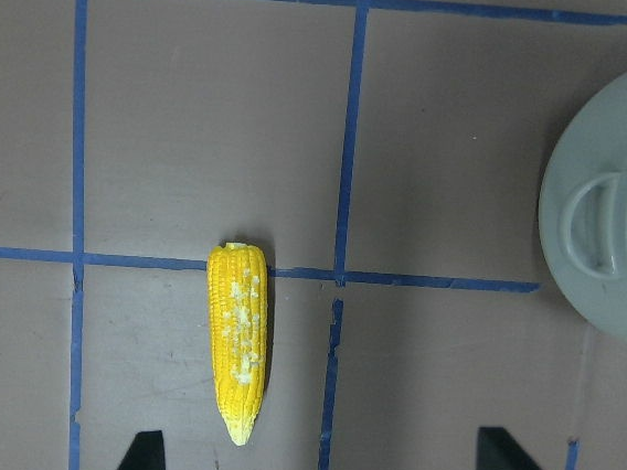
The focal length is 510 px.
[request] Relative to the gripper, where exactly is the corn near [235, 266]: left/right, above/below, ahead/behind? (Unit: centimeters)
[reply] To bring the fingertips to the corn, the gripper must move 4.8 centimetres left, 2.1 centimetres up and 26.2 centimetres forward.
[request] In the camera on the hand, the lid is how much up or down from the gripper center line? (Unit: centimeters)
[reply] Measured in the wrist cam image, the lid's vertical distance from the end effector's aim line is 8.2 centimetres up.
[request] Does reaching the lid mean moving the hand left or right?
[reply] Relative to the gripper, the lid is on the right.
